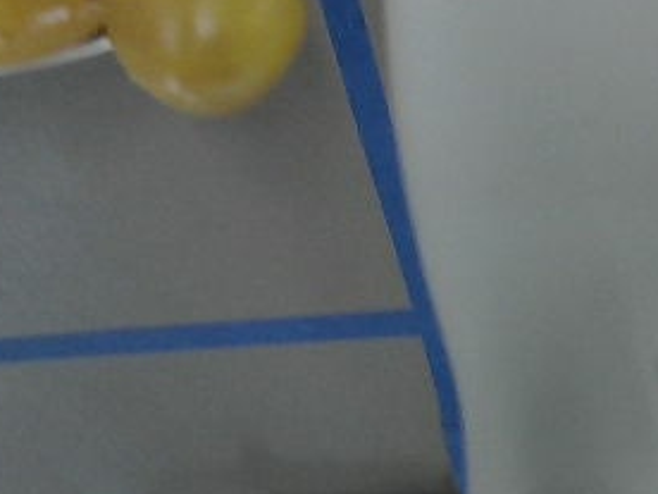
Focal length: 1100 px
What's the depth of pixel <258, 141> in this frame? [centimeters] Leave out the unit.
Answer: 29.5
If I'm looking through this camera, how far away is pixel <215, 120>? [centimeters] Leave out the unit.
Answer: 29.5
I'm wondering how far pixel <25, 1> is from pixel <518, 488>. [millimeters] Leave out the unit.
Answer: 149
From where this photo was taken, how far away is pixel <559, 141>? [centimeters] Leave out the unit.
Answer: 14.3
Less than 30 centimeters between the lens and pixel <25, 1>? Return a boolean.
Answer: True
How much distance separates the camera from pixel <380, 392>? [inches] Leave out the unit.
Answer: 13.4
